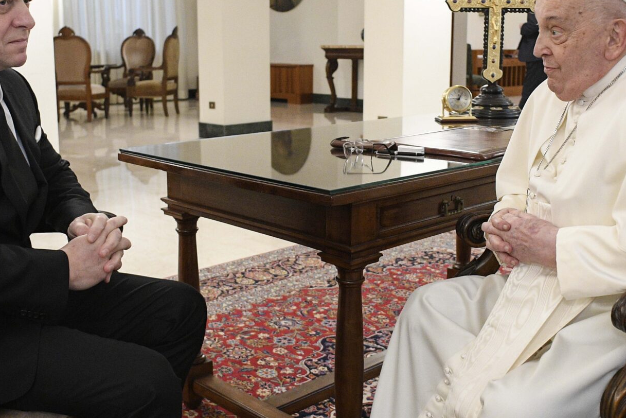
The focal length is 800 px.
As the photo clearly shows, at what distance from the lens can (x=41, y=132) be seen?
88.4 inches

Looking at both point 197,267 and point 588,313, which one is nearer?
point 588,313

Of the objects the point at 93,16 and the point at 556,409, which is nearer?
the point at 556,409

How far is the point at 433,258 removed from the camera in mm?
4550

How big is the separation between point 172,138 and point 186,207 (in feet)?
22.4

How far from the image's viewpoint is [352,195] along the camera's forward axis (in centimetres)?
198

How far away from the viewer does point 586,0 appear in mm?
1726

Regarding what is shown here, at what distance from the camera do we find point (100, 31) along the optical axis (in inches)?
528

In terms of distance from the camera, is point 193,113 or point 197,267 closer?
point 197,267

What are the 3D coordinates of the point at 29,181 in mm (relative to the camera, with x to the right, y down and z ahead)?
(-675, -66, 1891)

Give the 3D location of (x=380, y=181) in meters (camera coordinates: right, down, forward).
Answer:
(0.17, -0.07, 2.06)

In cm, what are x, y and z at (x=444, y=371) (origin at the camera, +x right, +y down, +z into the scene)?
(31, 38, 189)

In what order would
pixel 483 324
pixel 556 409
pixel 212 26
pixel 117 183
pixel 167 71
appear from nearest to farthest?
pixel 556 409 → pixel 483 324 → pixel 117 183 → pixel 212 26 → pixel 167 71

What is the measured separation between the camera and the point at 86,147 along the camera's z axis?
8715mm

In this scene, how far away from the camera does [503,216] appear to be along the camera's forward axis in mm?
1870

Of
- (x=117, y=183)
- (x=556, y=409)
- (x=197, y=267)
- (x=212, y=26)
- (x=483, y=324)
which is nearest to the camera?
(x=556, y=409)

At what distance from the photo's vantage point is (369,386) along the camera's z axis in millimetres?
2945

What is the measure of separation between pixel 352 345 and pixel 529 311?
55 cm

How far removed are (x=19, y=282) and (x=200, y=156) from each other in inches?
36.3

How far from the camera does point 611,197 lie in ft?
5.75

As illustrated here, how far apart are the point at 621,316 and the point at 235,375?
1.77 metres

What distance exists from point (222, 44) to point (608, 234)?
25.7ft

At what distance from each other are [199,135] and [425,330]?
8089 millimetres
